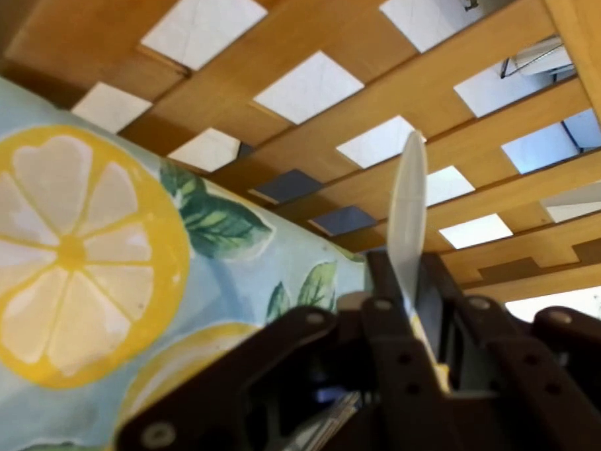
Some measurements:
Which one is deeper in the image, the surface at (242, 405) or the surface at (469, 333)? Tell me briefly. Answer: Farther: the surface at (469, 333)
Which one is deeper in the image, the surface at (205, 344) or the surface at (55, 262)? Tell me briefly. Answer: Farther: the surface at (205, 344)
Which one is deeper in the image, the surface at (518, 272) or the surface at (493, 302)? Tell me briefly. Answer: Farther: the surface at (518, 272)
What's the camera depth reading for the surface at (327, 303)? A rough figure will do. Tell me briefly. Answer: About 24 cm.
